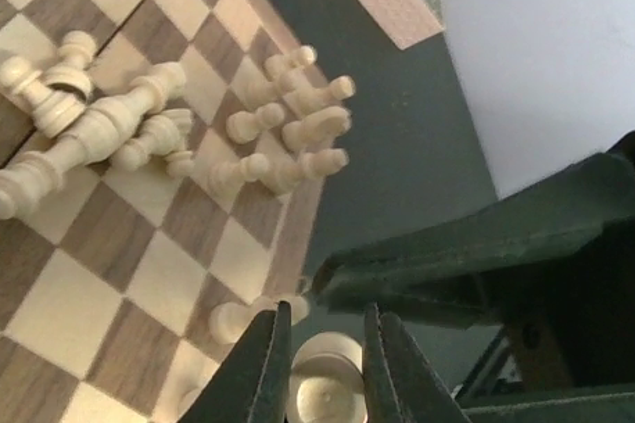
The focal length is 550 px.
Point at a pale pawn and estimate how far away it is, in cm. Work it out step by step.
Pixel: (244, 126)
Endpoints: (227, 133), (282, 111)
Size in pixels = √((282 - 227)² + (133 - 111)²) = 59 px
Real size ≈ 3.0 cm
Depth = focal length × real size / size in pixels = 550 × 3.0 / 59 = 28.0 cm
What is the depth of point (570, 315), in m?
0.150
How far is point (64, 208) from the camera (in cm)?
18.2
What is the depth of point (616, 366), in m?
0.133
